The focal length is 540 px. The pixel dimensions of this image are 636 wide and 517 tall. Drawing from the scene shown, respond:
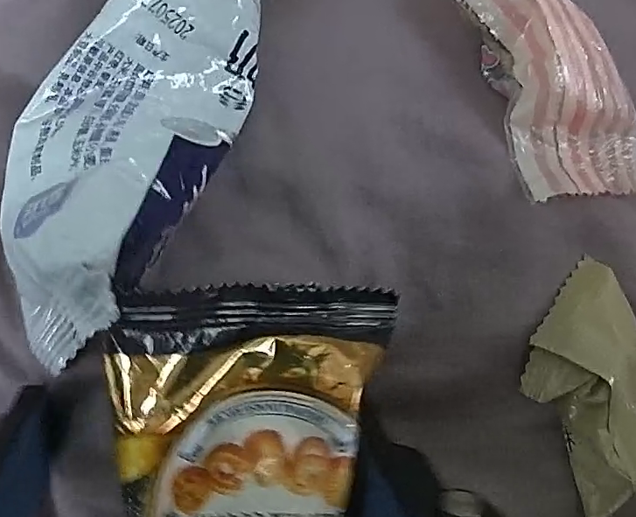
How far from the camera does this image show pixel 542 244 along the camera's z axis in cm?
12.2

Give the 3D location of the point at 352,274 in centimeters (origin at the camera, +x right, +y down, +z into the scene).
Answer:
(0.7, 0.3, 11.3)

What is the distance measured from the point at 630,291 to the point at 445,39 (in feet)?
0.27

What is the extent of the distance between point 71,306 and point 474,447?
3.43 inches

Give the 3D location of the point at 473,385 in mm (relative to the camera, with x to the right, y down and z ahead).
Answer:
(35, 27, 112)

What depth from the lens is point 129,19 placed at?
0.09 metres

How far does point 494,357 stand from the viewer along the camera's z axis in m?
0.11

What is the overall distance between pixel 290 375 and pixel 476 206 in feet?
0.20

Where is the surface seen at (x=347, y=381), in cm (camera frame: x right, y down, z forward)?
(0.5, 2.0, 8.9)

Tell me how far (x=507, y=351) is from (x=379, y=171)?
0.05 m

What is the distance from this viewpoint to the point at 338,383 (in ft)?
0.29

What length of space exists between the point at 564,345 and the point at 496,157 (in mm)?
46

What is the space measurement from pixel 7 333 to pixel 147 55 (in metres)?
0.06

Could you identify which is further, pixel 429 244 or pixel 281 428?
pixel 429 244

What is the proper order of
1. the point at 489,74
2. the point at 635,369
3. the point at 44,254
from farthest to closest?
1. the point at 489,74
2. the point at 635,369
3. the point at 44,254

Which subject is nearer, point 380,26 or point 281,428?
point 281,428

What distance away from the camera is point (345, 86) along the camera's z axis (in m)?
0.12

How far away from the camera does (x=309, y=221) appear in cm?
11.4

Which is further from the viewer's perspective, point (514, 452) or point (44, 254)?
point (514, 452)

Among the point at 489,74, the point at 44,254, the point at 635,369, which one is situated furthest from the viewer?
the point at 489,74

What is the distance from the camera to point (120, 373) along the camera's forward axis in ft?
0.27

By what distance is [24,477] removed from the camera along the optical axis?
79 millimetres

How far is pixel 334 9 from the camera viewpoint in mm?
128
